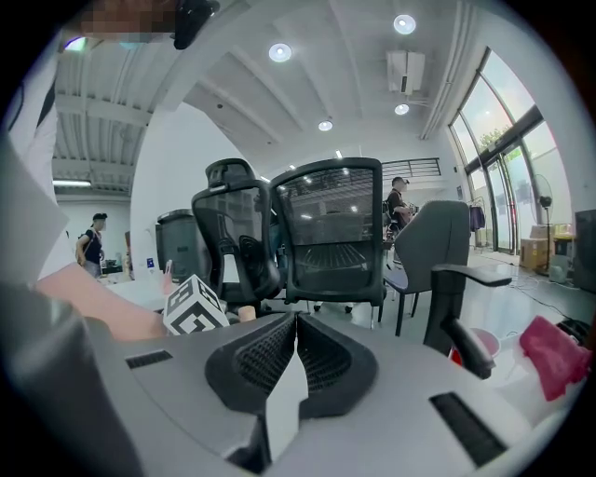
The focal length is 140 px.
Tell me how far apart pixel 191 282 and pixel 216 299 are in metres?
0.050

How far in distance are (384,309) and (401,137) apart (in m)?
6.720

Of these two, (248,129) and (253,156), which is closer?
(248,129)

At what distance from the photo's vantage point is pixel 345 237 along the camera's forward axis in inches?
23.33

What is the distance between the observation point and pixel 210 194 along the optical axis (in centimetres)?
64.4

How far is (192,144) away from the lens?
1.705 m

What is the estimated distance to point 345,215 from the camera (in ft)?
1.832

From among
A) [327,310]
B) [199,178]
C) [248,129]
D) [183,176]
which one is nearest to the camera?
[327,310]

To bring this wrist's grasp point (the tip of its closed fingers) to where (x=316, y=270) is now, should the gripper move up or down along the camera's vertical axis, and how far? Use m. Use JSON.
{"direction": "down", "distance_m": 0.083}

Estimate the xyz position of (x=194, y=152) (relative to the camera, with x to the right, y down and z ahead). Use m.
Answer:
(-1.699, -1.473, 1.750)

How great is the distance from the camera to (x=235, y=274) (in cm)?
70.8

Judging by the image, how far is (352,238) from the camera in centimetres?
58.6

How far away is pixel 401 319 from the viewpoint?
0.595 meters

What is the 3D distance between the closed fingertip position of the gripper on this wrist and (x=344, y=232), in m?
0.532

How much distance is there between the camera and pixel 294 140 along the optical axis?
17.986 ft

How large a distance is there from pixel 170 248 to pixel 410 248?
1.641 meters

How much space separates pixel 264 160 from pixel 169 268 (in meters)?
7.002

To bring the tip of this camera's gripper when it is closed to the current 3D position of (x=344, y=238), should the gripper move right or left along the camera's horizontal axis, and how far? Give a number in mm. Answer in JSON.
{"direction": "right", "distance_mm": 209}

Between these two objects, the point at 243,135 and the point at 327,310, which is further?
the point at 243,135

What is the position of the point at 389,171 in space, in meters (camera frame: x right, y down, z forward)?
(3.752, -2.876, 4.782)

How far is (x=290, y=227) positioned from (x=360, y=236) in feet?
1.074

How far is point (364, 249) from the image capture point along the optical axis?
23.12 inches

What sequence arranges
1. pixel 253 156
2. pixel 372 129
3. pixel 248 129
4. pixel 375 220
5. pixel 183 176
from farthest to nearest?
pixel 253 156
pixel 248 129
pixel 372 129
pixel 183 176
pixel 375 220

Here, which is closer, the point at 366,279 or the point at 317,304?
the point at 366,279

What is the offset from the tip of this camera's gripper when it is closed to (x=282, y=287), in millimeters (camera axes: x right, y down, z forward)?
(-86, 221, 715)

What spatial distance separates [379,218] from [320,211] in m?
0.246

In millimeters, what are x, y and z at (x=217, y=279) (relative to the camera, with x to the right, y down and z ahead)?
(-492, 226, 775)
